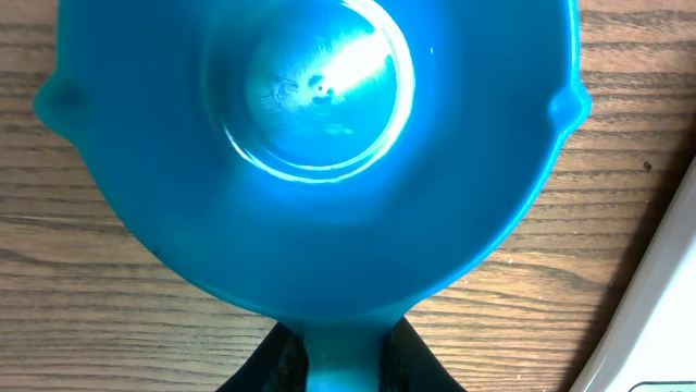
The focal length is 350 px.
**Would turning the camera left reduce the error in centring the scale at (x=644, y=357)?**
No.

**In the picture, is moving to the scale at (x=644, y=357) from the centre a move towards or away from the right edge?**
Towards.

